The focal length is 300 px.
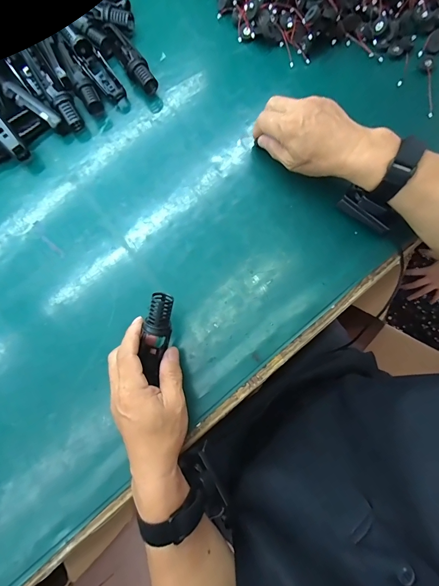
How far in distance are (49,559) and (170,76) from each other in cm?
63.2

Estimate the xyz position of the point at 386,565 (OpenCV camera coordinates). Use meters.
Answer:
(0.105, 0.170, 0.191)

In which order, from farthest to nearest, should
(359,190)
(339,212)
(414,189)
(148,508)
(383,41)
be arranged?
(383,41), (339,212), (359,190), (414,189), (148,508)

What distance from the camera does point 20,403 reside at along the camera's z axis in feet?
1.193

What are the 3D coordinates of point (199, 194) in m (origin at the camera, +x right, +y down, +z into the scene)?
(-0.027, -0.134, 0.414)

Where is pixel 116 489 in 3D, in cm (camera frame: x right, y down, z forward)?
(-11.8, 22.4, 34.9)

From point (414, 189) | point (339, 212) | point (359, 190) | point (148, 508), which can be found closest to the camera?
point (148, 508)

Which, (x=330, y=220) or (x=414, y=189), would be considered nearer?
(x=414, y=189)

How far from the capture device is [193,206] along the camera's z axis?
409 mm

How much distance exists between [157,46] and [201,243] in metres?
0.320

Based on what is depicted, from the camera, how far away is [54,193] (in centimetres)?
42.0

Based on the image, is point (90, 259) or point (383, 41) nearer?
point (90, 259)

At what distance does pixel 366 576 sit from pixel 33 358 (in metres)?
0.384

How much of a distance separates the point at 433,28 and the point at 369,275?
1.281 ft

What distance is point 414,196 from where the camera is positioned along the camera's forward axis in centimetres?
32.3

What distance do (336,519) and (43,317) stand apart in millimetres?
377

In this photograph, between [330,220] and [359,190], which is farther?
[330,220]

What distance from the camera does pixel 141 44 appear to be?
462 mm

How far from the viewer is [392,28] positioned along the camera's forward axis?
430 mm

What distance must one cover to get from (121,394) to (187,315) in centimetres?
12.6

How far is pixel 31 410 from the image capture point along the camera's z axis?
0.361 metres

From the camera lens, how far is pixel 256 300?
1.260 ft

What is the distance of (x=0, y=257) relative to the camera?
0.399 m
